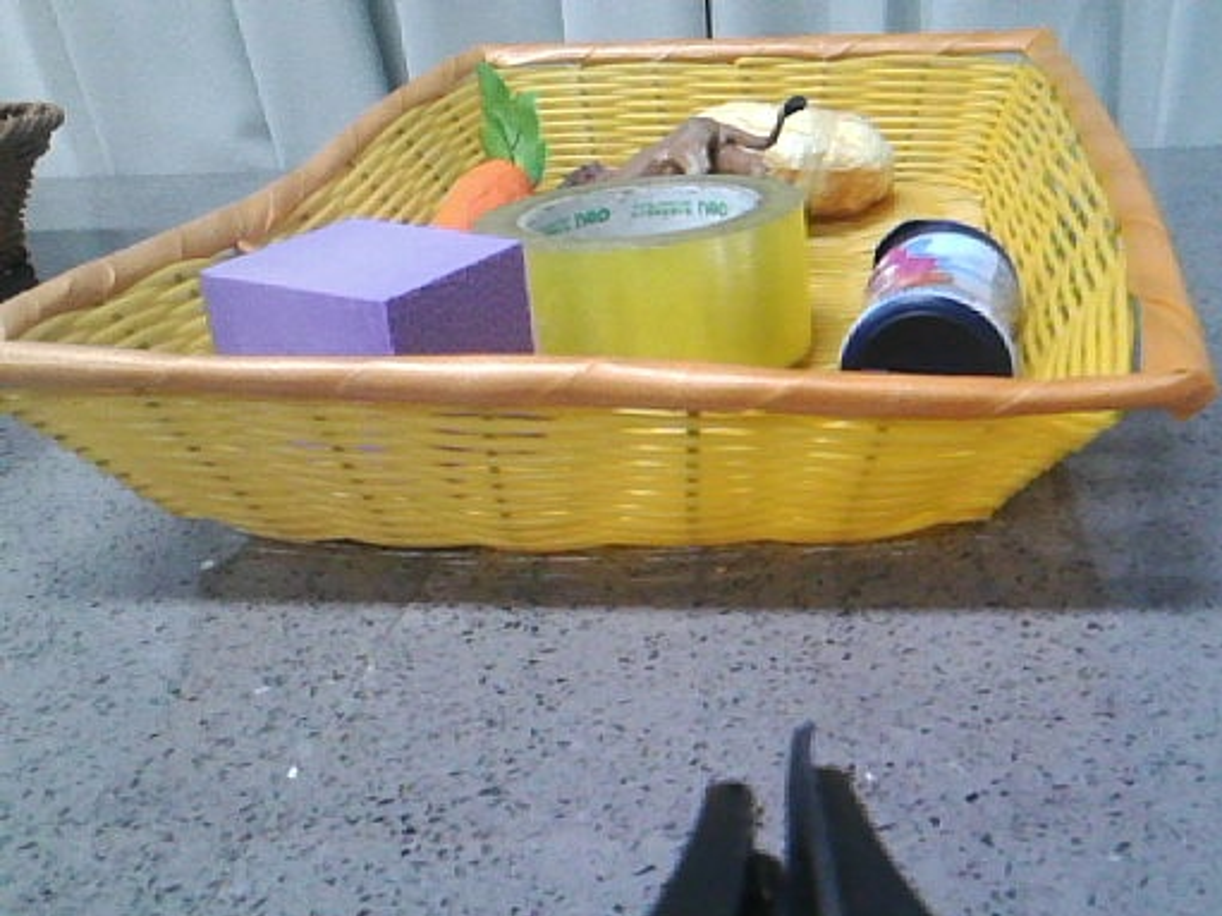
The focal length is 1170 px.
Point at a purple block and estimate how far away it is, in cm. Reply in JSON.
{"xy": [352, 285], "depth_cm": 29.2}
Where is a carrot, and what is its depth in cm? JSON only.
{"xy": [508, 178], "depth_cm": 48.6}
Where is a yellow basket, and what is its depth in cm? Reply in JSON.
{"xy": [517, 453], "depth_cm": 27.0}
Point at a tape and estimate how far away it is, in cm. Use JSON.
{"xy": [666, 264], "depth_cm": 35.3}
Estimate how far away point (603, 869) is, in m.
0.21
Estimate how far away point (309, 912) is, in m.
0.21
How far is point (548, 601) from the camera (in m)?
0.29
